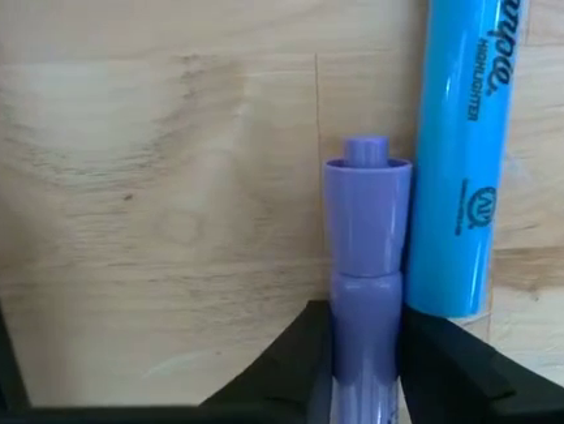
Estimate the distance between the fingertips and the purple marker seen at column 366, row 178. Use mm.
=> 43
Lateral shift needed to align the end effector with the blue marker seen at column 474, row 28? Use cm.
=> right by 1.6
